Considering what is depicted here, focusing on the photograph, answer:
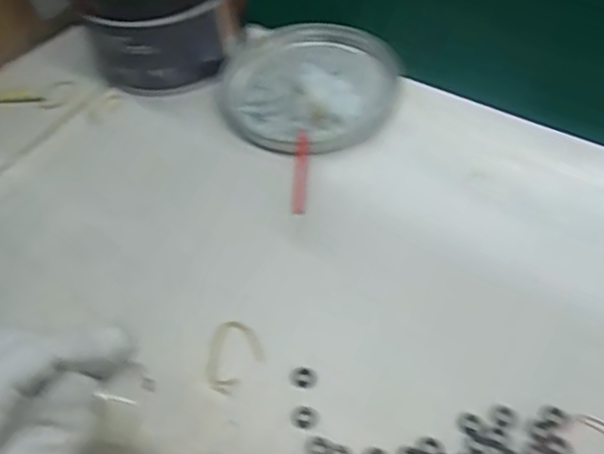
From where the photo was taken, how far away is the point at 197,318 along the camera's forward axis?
0.340 metres

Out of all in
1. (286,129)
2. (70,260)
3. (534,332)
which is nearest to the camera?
(534,332)

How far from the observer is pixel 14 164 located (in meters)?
0.415

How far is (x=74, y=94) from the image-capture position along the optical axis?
0.463 m

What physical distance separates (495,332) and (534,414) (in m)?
0.049

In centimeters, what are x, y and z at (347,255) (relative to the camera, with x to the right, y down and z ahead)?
(2.7, 1.7, 36.3)

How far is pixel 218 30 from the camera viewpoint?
433 millimetres

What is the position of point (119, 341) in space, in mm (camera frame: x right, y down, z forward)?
(-72, 45, 236)

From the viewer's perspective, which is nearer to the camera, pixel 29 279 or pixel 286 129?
pixel 29 279

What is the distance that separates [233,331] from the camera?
0.328 meters

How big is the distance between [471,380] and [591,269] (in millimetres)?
103

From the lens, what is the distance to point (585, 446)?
10.99 inches

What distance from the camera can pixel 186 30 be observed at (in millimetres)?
422

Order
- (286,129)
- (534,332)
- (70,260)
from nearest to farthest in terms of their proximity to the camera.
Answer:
(534,332), (70,260), (286,129)

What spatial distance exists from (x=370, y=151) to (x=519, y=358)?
165 millimetres

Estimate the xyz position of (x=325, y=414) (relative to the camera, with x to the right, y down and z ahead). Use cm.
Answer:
(1.2, 9.3, 29.8)

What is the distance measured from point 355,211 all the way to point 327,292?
2.38 inches

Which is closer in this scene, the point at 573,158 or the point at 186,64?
the point at 573,158

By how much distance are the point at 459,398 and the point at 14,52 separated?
0.433 meters

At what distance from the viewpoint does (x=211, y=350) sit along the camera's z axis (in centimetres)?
32.2

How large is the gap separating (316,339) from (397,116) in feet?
0.581

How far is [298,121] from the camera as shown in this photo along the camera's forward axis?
0.419 metres

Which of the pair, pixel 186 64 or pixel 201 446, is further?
pixel 186 64
